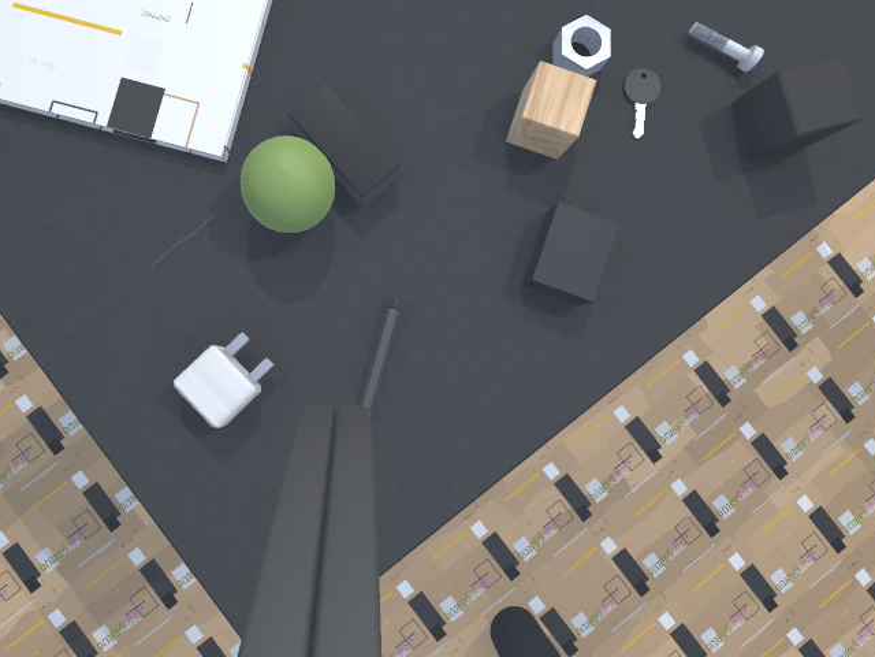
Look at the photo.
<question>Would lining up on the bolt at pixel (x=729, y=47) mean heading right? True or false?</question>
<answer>true</answer>
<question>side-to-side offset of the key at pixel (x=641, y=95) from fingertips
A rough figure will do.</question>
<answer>right 18 centimetres</answer>
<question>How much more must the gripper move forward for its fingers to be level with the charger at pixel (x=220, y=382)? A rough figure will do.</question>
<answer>14 centimetres</answer>
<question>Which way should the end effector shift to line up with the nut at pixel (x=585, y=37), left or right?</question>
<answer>right</answer>
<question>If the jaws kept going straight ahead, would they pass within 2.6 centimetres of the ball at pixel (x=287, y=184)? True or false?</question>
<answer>false</answer>
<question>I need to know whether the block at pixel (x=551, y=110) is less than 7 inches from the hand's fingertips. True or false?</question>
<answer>false</answer>
